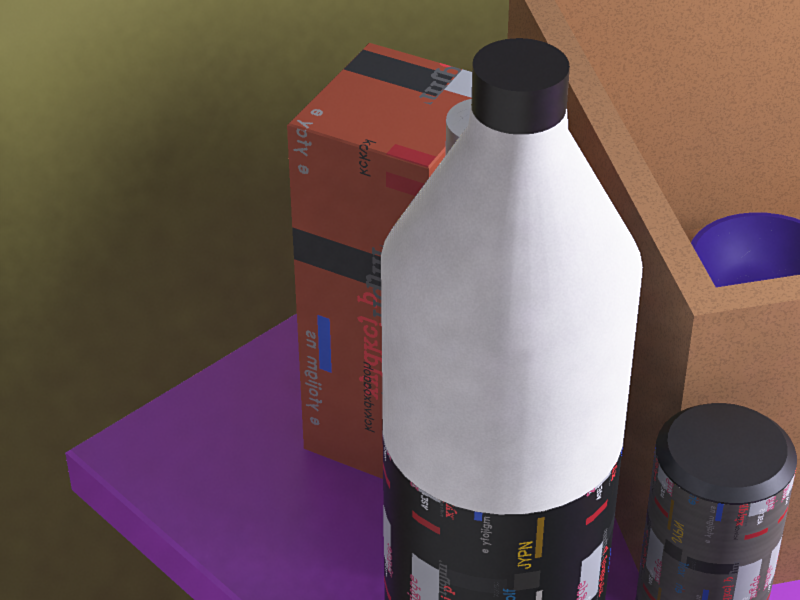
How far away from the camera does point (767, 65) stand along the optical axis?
0.92 metres

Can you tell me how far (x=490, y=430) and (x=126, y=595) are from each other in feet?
2.35

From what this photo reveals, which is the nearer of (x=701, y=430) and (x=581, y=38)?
(x=701, y=430)

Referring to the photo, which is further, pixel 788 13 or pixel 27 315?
pixel 27 315

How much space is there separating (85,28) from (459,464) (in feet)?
1.52

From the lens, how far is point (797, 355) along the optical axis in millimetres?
703

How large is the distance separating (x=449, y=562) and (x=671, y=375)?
132 millimetres

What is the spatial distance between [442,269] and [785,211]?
1.533 ft

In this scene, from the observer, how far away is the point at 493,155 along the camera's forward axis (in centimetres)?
55.7

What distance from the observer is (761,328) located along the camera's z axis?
688mm

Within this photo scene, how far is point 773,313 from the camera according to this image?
68.4cm

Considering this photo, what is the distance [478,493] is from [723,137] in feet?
1.29

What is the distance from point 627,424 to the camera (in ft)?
2.57

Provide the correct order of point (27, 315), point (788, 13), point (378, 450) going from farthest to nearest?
1. point (27, 315)
2. point (788, 13)
3. point (378, 450)

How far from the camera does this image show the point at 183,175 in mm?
1088

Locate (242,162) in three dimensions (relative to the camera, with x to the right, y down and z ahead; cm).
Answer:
(-9.9, -8.6, 112.0)

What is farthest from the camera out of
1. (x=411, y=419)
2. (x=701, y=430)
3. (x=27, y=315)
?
(x=27, y=315)

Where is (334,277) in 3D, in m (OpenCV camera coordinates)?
(-0.029, -0.010, 0.777)

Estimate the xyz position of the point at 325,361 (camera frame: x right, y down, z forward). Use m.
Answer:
(-0.034, 0.028, 0.813)

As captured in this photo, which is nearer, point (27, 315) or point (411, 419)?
point (411, 419)

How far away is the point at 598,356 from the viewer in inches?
22.98

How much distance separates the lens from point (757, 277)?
947 millimetres

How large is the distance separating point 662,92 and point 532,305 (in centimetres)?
38.1
